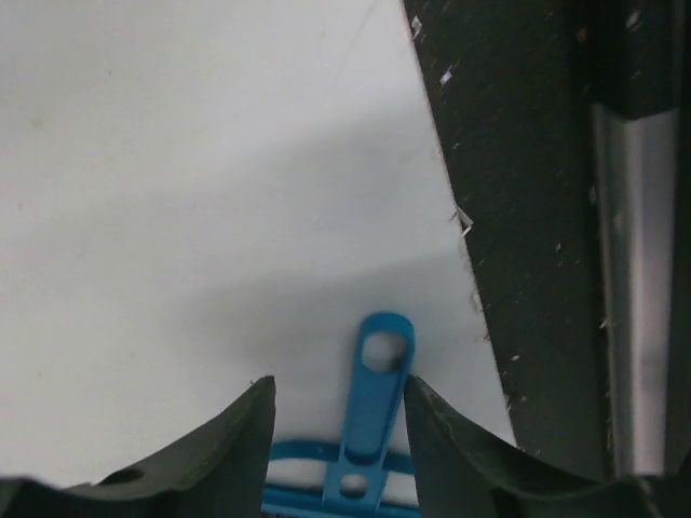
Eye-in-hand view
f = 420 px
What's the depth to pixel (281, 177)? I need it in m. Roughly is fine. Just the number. 0.12
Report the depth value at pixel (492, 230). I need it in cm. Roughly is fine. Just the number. 12
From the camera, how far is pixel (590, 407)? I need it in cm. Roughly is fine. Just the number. 17
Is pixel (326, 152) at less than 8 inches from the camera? Yes.
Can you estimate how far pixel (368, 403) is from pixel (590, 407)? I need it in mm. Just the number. 91
